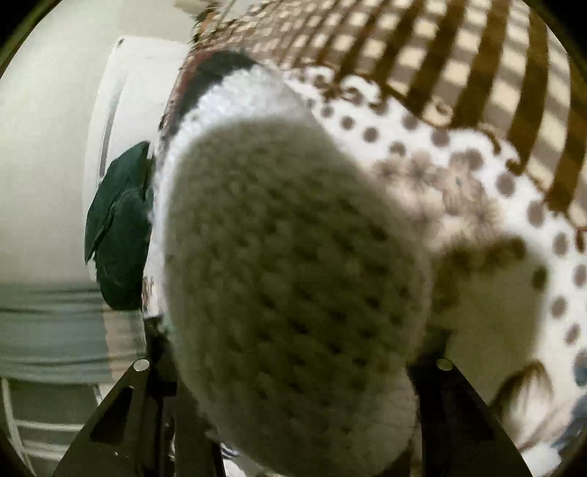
Going by depth from the camera, is the spot at pixel (160, 80) the nearer one relative to the spot at pixel (480, 292)?
No.

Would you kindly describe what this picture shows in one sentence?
A fuzzy, greyish-beige piece of material is between two dark gripper jaws, above a fabric patterned with checks, dots and flowers.

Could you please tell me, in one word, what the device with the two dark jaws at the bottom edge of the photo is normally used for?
Gripping

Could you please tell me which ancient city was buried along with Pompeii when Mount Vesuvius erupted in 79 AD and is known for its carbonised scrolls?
Herculaneum

